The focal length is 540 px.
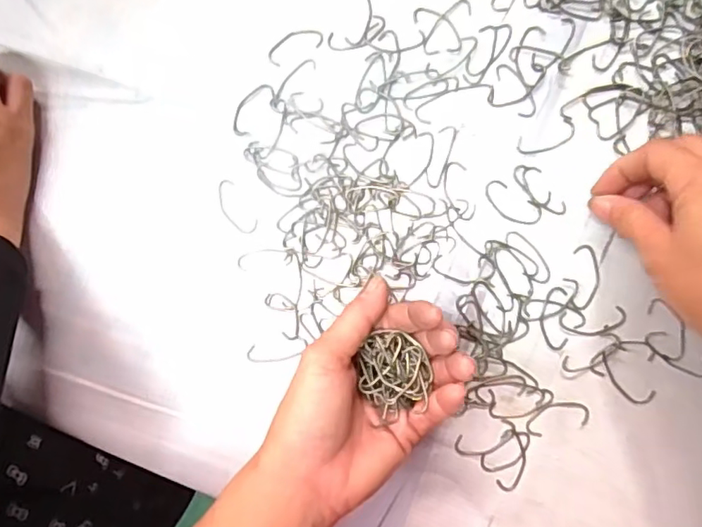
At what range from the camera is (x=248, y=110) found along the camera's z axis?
354mm

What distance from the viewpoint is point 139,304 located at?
36.6cm

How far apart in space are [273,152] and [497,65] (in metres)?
0.150

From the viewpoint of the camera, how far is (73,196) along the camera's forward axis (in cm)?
37.1

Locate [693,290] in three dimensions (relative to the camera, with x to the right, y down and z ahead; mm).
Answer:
(151, 12, 240)

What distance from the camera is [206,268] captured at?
0.361m

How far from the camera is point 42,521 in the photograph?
12.97 inches

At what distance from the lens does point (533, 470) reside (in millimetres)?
332

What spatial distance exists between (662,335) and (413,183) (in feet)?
0.568

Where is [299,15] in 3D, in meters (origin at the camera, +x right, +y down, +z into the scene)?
(-0.033, -0.161, 0.353)

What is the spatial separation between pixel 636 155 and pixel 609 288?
0.273ft

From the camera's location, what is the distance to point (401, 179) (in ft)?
1.118

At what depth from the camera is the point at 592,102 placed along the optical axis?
0.329 m

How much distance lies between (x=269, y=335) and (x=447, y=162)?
6.20 inches

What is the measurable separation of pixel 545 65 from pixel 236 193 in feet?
0.685

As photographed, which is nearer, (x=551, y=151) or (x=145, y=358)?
(x=551, y=151)

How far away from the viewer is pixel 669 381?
1.058 ft

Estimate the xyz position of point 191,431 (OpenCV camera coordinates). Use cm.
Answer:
(-10.7, 11.2, 36.4)

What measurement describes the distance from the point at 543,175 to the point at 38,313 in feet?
1.135

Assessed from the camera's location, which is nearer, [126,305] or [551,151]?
[551,151]

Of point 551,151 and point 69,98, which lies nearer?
point 551,151
